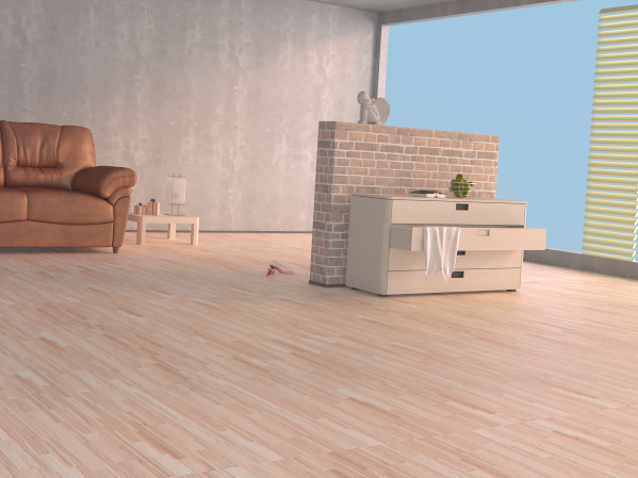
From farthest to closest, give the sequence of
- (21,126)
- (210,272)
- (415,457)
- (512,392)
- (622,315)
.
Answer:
(21,126), (210,272), (622,315), (512,392), (415,457)

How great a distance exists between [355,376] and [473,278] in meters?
2.63

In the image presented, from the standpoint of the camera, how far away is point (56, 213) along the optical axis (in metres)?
6.97

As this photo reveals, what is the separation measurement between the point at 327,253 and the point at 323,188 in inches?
16.5

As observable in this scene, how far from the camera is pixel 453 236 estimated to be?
18.6 feet

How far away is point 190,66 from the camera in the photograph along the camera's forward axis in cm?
930

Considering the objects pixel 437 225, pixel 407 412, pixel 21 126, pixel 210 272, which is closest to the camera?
pixel 407 412

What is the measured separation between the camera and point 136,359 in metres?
3.71

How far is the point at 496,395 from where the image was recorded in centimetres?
341

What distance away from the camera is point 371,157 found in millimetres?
6104

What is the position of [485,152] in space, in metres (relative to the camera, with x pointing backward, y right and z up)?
(-6.63, 1.18, 0.61)

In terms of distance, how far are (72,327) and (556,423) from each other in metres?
2.24

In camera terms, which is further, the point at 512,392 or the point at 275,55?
the point at 275,55

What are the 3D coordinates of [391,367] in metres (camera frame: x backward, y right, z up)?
(-3.79, 0.29, -0.51)

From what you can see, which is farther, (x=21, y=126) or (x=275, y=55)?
(x=275, y=55)

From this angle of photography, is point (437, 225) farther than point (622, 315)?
Yes

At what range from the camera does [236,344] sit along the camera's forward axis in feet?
13.4

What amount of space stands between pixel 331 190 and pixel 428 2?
14.0 feet

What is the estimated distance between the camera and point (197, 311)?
4.88 metres

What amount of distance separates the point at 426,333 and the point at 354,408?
4.90 feet

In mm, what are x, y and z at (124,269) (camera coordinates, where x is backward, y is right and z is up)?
(-6348, -1288, -202)

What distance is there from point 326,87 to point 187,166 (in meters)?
1.82

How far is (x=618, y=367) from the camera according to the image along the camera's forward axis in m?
4.01
